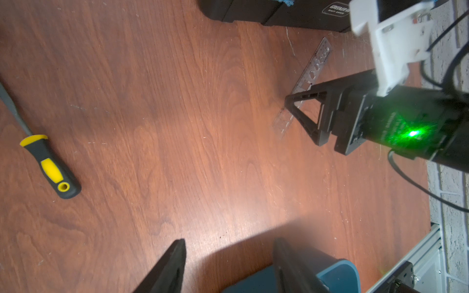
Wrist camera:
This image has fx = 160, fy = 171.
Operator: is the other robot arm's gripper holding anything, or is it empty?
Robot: it looks empty
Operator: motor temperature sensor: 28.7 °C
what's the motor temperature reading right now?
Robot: 28.7 °C
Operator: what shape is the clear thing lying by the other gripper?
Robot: a long, thin strip
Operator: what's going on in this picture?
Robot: a wrist camera looks down at a brown wood-look table with a black and yellow tool on the left, a black robot gripper with a green light on the right, and a blue container at the bottom.
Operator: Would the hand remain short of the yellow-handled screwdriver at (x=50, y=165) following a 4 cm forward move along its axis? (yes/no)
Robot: yes
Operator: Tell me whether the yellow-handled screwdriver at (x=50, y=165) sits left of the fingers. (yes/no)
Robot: yes
